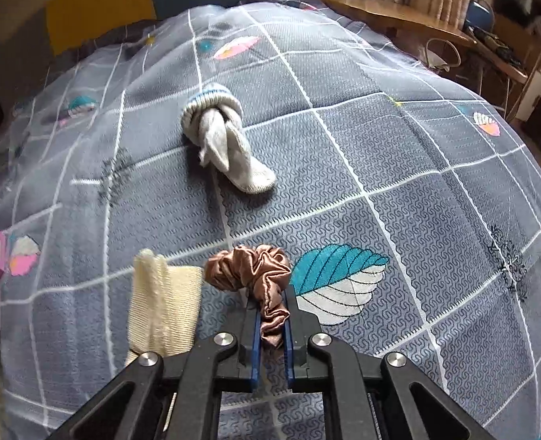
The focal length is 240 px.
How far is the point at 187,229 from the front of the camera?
0.169 m

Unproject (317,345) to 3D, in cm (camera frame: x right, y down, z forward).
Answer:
(1.6, 4.3, 7.4)

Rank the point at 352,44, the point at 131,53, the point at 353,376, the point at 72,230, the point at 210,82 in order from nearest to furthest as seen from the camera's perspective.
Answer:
the point at 353,376 < the point at 72,230 < the point at 210,82 < the point at 352,44 < the point at 131,53

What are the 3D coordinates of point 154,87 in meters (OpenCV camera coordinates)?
(-0.149, -0.173, 0.256)

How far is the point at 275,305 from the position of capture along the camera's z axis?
0.328 ft

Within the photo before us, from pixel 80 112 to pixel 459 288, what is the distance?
57.4 centimetres

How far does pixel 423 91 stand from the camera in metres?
0.248

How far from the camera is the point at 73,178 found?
0.611 feet

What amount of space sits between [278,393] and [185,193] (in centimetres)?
15.7

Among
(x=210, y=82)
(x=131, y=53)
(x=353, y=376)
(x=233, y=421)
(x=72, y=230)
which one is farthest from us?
(x=131, y=53)

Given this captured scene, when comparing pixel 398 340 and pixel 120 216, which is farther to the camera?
pixel 120 216

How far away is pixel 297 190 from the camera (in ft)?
0.587

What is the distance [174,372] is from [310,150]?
0.605 feet

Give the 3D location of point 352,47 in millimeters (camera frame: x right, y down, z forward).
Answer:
(148, -317, 346)

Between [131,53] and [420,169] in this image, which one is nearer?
[420,169]

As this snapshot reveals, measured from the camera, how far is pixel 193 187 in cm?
18.8

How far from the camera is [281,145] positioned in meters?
0.203

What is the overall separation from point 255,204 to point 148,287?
0.094 meters

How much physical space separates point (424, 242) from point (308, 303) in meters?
0.096

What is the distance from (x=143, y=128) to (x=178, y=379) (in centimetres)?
25.3

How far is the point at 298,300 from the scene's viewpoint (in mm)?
138

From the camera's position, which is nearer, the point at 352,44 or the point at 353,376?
the point at 353,376

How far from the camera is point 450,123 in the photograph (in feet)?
0.712
